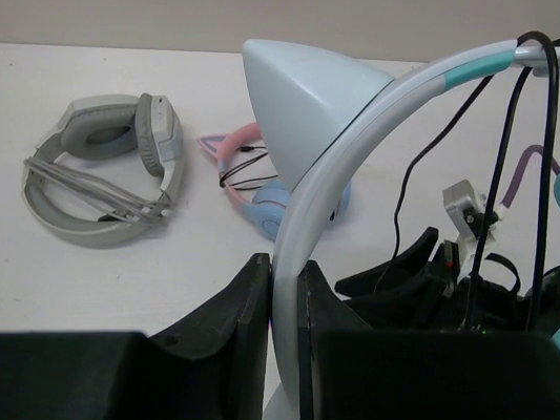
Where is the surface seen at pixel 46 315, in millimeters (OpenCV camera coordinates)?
(-276, 125, 496)

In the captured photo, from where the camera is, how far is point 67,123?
53.9cm

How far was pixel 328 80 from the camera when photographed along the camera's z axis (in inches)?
4.86

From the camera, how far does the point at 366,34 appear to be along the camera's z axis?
2.359 feet

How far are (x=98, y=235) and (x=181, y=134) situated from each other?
6.66 inches

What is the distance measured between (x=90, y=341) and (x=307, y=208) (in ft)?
0.30

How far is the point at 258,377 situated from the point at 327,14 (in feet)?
2.26

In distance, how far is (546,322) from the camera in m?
0.30

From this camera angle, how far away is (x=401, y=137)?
680 millimetres

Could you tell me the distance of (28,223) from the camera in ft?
1.81

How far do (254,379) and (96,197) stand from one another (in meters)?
0.53

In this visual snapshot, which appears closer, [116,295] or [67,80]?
[116,295]

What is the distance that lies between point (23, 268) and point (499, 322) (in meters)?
0.54

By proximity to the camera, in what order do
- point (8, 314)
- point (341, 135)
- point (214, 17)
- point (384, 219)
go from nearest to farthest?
point (341, 135), point (8, 314), point (384, 219), point (214, 17)

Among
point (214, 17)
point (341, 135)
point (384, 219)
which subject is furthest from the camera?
point (214, 17)

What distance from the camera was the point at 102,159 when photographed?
23.72 inches

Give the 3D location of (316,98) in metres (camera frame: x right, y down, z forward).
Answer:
(0.011, -0.033, 0.122)

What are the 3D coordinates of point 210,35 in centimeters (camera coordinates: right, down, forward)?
(-11.7, -29.7, 71.2)

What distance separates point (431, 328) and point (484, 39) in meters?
0.61

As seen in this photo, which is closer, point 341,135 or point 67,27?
point 341,135

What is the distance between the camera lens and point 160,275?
20.91 inches

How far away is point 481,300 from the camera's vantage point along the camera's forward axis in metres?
0.36

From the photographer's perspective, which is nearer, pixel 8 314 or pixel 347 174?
pixel 347 174
